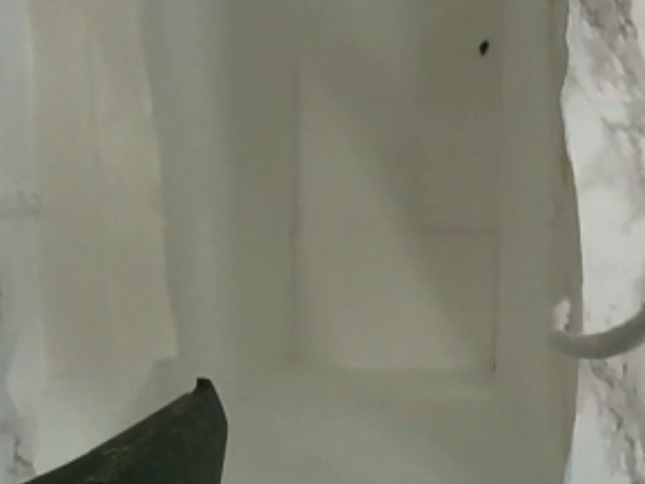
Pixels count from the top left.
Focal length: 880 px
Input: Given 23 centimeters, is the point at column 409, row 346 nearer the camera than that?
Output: no
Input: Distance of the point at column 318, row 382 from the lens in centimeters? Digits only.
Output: 45.5
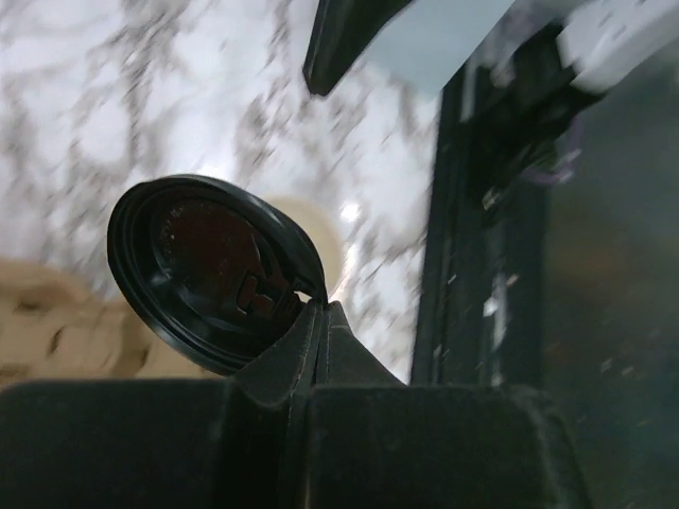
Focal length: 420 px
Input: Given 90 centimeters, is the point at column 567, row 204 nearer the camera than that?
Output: yes
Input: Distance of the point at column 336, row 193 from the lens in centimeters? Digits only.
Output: 44.1
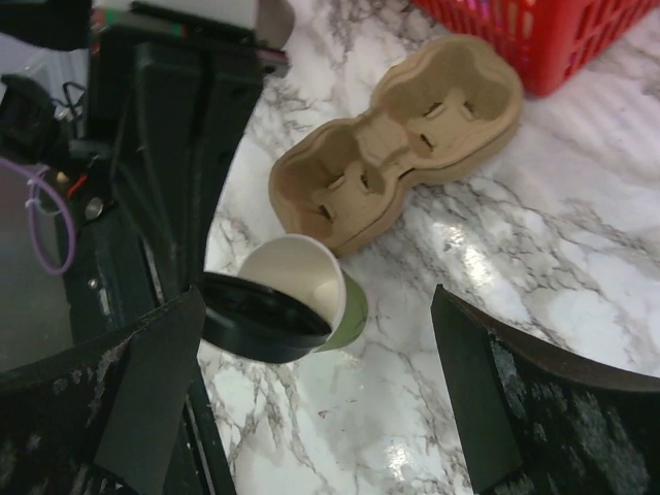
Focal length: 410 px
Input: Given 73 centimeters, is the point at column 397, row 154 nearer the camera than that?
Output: yes
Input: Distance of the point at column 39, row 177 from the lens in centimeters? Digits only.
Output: 58.5
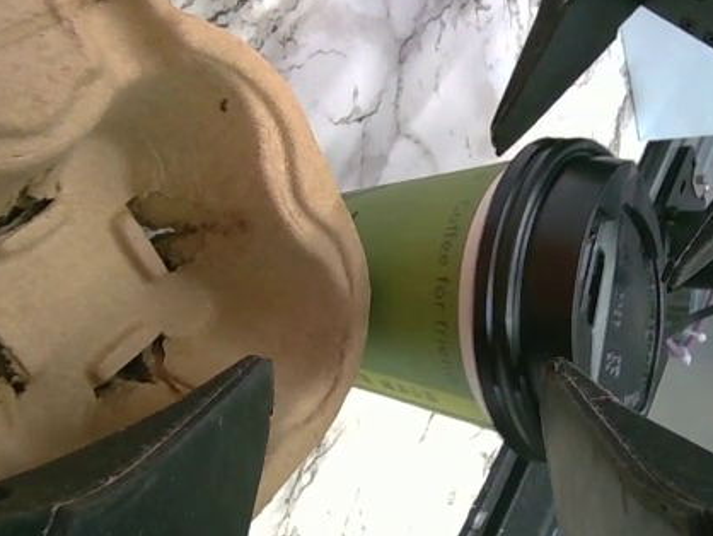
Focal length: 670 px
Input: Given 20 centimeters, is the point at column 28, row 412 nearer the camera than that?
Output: yes
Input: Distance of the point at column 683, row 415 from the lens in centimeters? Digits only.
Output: 56.8
